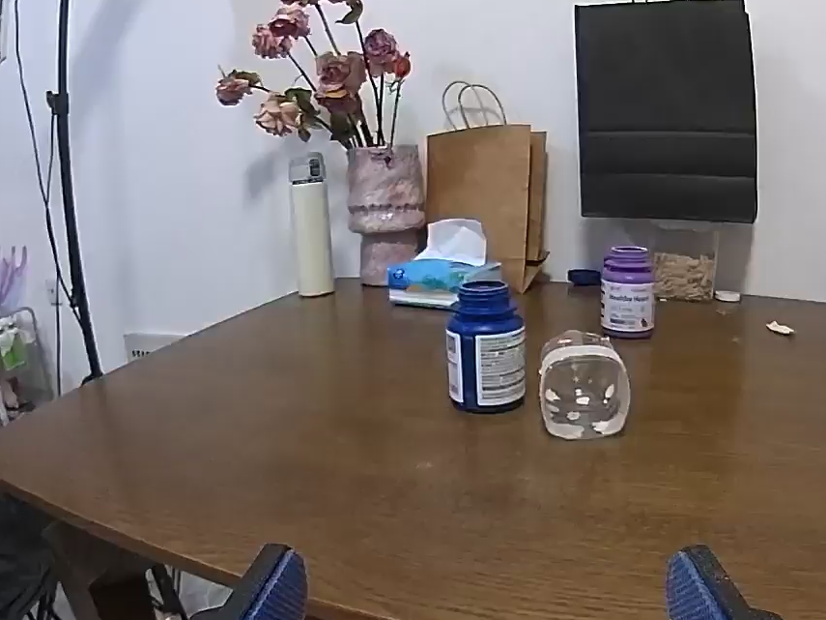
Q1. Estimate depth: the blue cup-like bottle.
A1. About 45.6 centimetres.

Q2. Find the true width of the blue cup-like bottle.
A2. About 6.2 centimetres.

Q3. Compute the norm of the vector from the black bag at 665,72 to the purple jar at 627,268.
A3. About 32.3 centimetres.

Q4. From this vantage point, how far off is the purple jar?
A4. About 64.2 centimetres.

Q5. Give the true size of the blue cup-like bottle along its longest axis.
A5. About 10.4 centimetres.

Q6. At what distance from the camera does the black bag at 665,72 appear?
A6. About 71.0 centimetres.

